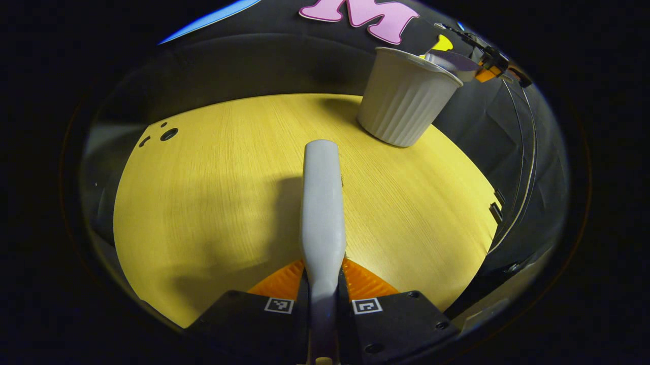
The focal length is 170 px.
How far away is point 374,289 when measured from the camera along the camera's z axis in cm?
8.3

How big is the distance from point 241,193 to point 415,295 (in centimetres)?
22.7

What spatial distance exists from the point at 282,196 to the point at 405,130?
0.289 m

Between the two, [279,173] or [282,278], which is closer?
[282,278]

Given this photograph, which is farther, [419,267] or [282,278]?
[419,267]

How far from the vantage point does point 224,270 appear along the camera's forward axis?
14.2 centimetres

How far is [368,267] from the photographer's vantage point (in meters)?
0.179

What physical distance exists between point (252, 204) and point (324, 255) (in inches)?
5.43

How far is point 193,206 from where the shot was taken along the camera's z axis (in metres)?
0.173

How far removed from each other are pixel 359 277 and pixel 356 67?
53.9cm

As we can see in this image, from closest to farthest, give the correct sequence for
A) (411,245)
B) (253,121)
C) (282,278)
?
(282,278) → (411,245) → (253,121)

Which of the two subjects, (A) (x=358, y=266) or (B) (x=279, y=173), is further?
(B) (x=279, y=173)

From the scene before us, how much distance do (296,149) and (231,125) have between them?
158 millimetres

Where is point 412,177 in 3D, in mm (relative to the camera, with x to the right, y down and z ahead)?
(180, -20, 295)

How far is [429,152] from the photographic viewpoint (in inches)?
14.86

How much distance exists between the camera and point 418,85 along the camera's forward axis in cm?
19.5

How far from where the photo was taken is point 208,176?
7.96 inches

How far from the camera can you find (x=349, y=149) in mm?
299

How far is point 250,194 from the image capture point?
205 millimetres

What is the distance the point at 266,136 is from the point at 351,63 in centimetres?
35.2

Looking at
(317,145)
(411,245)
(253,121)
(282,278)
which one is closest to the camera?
(282,278)

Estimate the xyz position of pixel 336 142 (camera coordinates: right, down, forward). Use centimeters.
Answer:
(2.4, -9.5, 30.3)

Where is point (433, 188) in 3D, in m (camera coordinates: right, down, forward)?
(0.233, 0.008, 0.291)
